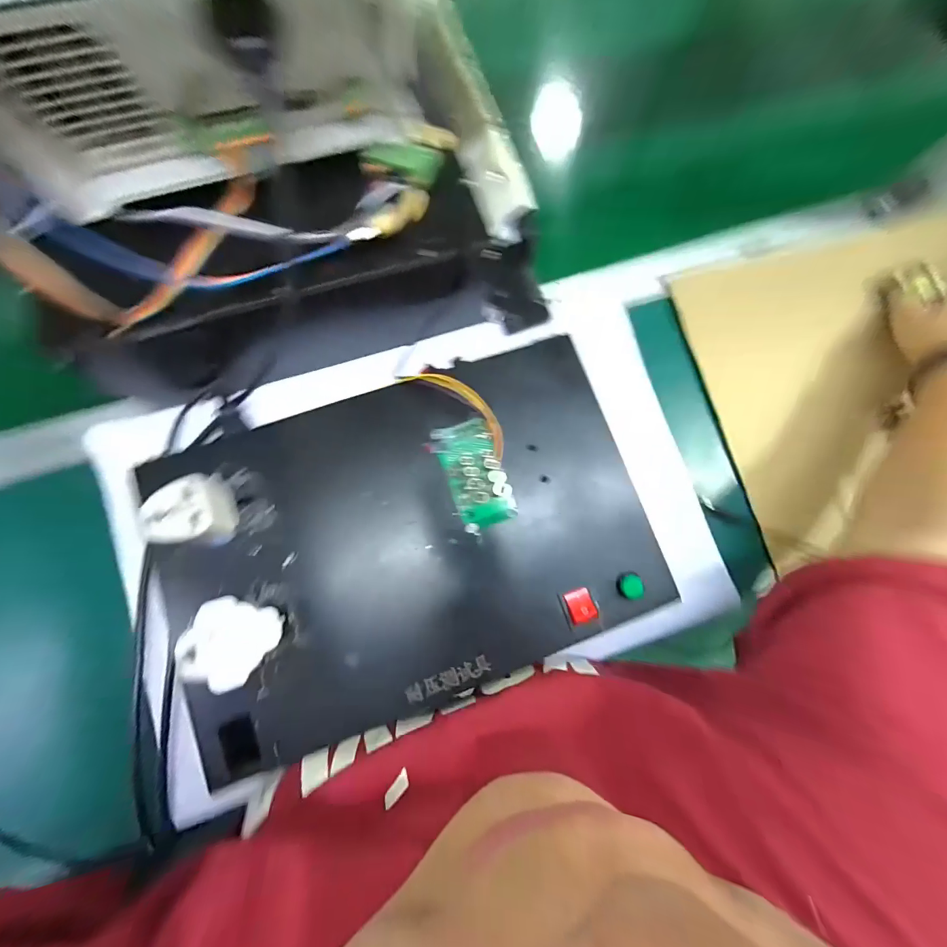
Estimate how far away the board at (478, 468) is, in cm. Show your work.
Opposite edges: (454, 425), (495, 524)
Real size ≈ 7.9 cm
Size in pixels = √((495 - 454)² + (524 - 425)²) = 107 px
Focal length ≈ 400 px
Distance from the camera = focal length · real size / size in pixels = 400 · 7.9 / 107 = 29.5 cm
